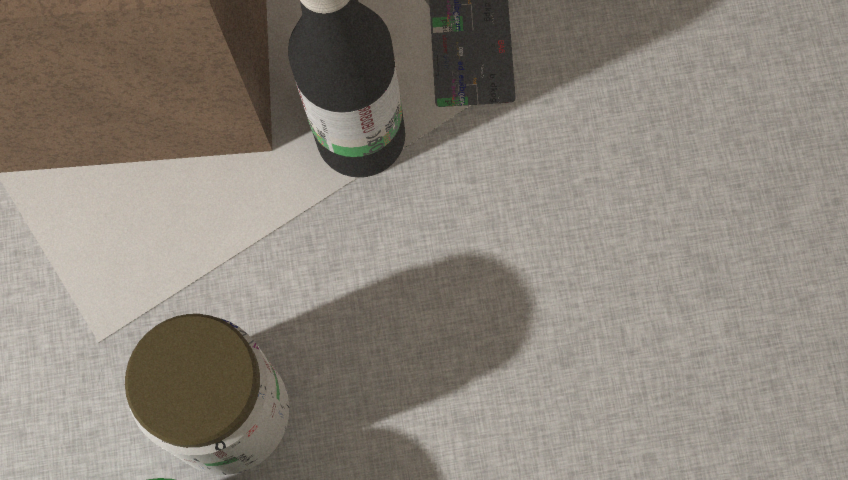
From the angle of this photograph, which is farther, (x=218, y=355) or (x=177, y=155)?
(x=177, y=155)

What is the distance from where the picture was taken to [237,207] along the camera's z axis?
2.961 feet

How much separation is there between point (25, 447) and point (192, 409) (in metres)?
0.174

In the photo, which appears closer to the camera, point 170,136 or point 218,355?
point 218,355

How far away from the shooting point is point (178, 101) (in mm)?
822

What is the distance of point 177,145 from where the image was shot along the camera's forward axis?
35.09 inches

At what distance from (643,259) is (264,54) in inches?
11.21

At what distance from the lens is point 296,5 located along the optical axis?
943mm

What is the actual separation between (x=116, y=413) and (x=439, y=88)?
0.985 ft

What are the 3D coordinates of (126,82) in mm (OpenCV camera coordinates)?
(-172, -91, 791)

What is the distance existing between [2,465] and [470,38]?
414 millimetres

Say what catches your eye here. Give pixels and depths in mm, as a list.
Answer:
- jar [206,394]: 751 mm

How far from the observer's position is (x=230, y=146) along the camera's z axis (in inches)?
35.41

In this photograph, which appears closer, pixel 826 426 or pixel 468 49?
pixel 826 426

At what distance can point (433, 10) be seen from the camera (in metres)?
0.937

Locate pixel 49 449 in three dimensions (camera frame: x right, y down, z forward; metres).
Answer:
(-0.237, 0.132, 0.863)

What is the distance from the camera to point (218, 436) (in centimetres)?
74.6

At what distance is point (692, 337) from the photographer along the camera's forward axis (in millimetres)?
867
